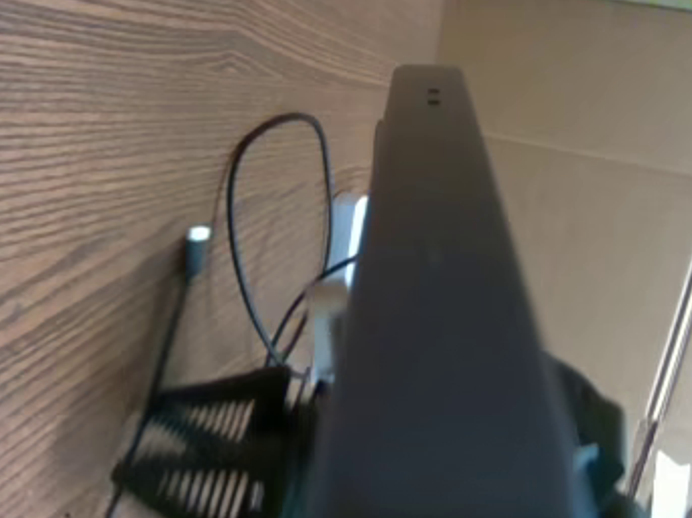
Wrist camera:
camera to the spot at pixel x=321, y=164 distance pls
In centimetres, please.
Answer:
56.0 centimetres
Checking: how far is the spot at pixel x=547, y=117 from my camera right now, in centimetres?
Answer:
92.7 centimetres
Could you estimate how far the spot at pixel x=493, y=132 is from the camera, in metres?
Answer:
0.954 metres
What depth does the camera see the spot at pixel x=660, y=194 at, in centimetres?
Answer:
90.3 centimetres
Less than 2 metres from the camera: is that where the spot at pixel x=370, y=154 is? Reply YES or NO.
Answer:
YES
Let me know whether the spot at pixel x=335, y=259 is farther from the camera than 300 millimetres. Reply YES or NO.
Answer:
YES
